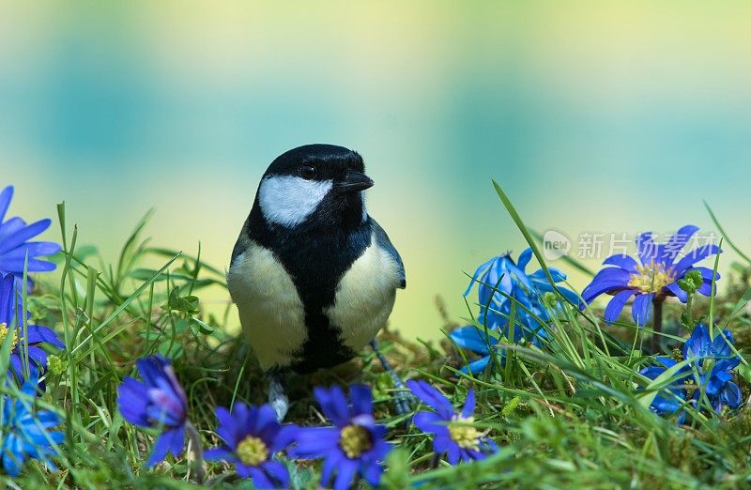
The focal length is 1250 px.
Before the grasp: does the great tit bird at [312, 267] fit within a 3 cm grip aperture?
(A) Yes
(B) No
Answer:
(B) No
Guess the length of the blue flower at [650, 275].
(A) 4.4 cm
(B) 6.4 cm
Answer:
(A) 4.4 cm
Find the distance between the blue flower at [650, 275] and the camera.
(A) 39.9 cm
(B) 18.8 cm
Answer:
(A) 39.9 cm
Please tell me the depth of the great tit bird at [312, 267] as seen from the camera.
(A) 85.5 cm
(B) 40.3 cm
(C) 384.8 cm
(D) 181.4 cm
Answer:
(B) 40.3 cm
